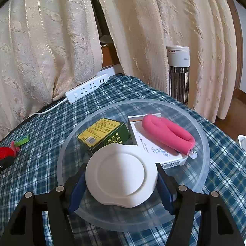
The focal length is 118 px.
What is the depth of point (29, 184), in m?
0.179
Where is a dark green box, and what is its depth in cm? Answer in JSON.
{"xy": [103, 135], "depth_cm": 16.7}
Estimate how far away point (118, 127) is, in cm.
17.4
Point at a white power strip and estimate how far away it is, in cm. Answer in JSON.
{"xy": [87, 88], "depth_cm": 40.8}
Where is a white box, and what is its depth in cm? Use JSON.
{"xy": [159, 154], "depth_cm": 14.1}
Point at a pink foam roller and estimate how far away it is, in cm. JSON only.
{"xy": [167, 131], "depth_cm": 13.9}
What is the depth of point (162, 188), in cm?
8.2
